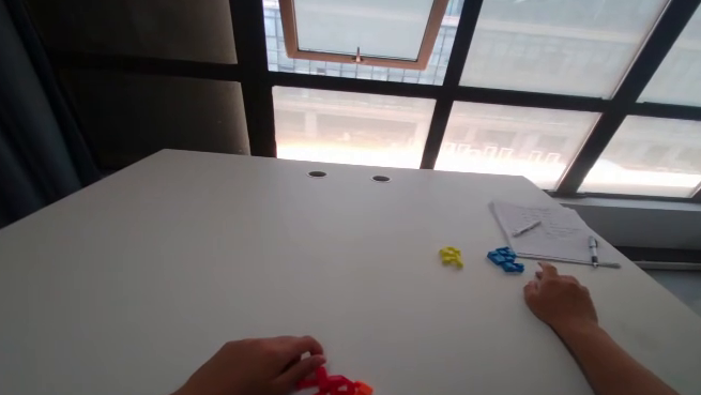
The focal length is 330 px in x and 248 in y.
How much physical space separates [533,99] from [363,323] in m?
1.59

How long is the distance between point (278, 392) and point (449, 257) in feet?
1.35

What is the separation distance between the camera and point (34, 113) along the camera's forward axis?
4.836 ft

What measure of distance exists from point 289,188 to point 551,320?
68.5cm

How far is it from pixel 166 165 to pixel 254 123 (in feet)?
2.54

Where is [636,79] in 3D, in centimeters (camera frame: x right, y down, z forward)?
(128.3, -69.8, 151.3)

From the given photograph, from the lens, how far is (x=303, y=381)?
13.81 inches

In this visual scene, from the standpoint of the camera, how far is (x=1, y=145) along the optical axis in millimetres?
1484

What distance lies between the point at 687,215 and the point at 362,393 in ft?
7.69

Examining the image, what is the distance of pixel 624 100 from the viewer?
1.55 m

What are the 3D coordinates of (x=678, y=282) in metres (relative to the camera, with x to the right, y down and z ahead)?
(1.944, 0.665, 1.786)

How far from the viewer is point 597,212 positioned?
159.9 centimetres

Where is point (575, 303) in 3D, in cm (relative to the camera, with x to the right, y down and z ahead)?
(34.0, 21.3, 46.2)

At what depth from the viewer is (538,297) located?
49.0cm

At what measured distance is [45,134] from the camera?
1.52 meters

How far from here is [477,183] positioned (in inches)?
41.89

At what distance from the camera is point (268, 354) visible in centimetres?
34.2
